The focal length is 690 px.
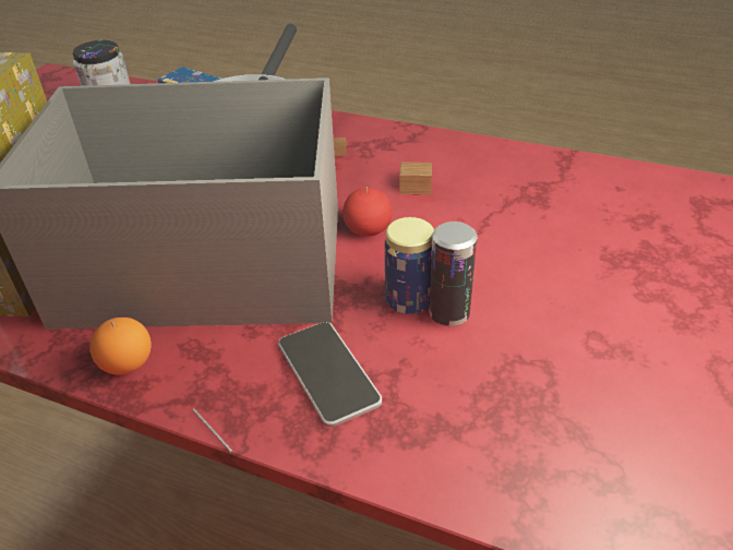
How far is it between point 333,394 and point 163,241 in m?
0.270

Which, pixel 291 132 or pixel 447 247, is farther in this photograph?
pixel 291 132

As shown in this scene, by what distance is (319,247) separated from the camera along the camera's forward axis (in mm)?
816

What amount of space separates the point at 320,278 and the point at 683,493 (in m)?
0.460

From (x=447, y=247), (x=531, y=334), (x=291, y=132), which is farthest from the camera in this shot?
(x=291, y=132)

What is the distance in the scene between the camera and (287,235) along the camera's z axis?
805 millimetres

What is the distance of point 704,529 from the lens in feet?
2.189

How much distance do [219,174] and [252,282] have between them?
26.7cm

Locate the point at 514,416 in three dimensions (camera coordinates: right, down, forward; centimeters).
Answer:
(16.6, 15.9, 77.6)

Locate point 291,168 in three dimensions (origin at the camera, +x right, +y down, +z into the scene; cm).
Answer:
(-11.3, -16.1, 104.1)

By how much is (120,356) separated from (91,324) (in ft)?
0.419

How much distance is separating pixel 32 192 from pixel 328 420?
0.419 meters

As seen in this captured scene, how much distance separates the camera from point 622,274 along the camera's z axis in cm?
95.4

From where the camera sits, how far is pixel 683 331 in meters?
0.869

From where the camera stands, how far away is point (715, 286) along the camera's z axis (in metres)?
0.930

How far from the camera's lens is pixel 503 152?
3.974ft

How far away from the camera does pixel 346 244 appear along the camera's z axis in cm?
102.3

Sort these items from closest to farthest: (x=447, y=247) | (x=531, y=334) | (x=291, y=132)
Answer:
1. (x=447, y=247)
2. (x=531, y=334)
3. (x=291, y=132)

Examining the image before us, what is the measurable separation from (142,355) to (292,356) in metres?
0.179

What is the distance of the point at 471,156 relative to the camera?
1.203 metres

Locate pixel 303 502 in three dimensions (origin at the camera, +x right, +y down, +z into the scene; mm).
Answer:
(-138, 498, 1505)
